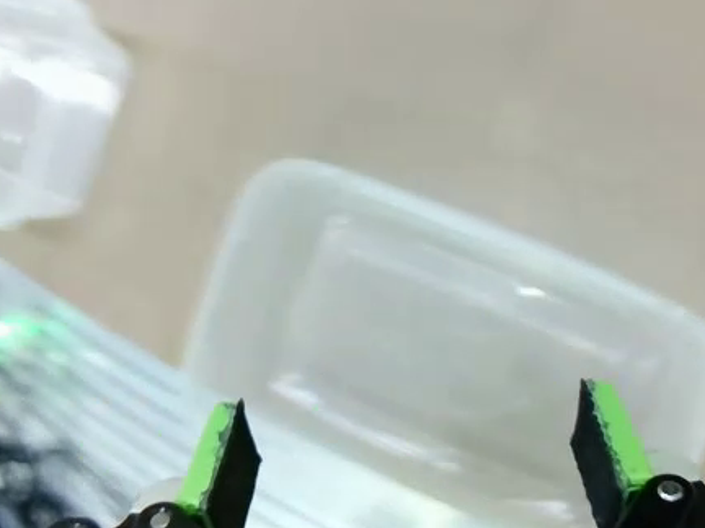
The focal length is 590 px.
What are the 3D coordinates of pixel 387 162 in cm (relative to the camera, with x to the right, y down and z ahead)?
(2.7, -8.0, 46.0)

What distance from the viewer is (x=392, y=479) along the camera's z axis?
1.475 ft

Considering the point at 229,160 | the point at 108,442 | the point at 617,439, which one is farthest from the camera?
the point at 108,442

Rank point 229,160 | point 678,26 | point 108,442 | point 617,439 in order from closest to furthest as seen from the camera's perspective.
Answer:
point 617,439 < point 678,26 < point 229,160 < point 108,442

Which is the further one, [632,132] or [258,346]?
[258,346]

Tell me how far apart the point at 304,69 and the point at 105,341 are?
43.5cm

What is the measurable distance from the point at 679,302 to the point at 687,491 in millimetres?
355

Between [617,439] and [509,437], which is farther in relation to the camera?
[509,437]

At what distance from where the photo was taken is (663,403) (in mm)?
393

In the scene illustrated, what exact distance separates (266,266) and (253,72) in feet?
0.554

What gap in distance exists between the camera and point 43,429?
721mm

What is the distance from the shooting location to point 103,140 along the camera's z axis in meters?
0.537

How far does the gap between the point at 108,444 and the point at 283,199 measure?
17.39 inches

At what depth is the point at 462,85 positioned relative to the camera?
446 mm

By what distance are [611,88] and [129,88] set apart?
0.432 metres

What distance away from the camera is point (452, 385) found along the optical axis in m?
0.439

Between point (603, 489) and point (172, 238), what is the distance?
0.461 m

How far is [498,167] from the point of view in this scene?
437mm

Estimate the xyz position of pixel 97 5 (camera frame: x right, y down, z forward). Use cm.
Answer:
(-27.4, -27.2, 54.9)

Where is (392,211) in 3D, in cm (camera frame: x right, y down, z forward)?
(3.1, -4.1, 45.8)

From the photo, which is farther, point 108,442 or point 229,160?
point 108,442

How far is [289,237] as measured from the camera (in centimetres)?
48.1

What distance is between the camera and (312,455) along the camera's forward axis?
471 mm
